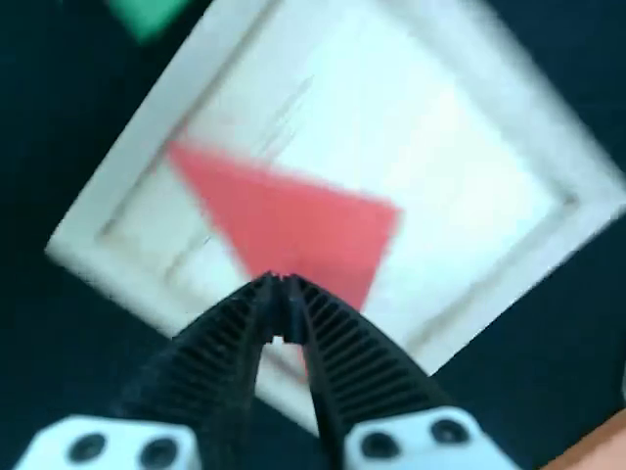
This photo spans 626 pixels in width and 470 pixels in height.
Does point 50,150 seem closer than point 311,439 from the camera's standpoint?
Yes

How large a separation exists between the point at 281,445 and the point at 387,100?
12.9cm

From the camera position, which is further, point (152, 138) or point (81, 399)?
point (81, 399)

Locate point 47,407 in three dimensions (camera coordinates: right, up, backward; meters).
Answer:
(-0.092, -0.063, -0.157)

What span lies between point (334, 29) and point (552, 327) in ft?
0.409

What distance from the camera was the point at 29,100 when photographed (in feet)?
0.398

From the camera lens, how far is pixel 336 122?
0.420 ft

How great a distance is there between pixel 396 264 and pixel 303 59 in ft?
0.228

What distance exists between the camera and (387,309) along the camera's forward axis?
15.1 centimetres

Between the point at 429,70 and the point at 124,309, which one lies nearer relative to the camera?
the point at 429,70

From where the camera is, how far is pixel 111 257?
13.7cm

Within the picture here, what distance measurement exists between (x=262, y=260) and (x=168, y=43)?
0.067 meters

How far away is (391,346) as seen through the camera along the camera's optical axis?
99mm

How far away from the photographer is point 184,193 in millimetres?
132

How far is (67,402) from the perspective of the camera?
0.157 m

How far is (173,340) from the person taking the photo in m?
0.100

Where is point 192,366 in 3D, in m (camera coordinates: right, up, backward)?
(-0.024, -0.029, -0.092)
